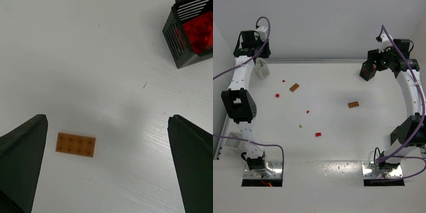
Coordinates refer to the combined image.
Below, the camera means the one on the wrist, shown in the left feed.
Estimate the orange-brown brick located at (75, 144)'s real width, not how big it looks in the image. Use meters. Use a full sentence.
The real width of the orange-brown brick located at (75, 144) is roughly 0.033 meters.
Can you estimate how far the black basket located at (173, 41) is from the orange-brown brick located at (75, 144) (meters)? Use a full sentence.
Going straight from the orange-brown brick located at (75, 144) to the black basket located at (173, 41) covers 0.232 meters.
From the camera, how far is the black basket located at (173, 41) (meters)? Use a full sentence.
The z-distance from the camera to the black basket located at (173, 41) is 0.393 meters.
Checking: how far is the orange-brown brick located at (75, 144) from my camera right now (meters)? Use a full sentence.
The orange-brown brick located at (75, 144) lies at roughly 0.418 meters from the camera.
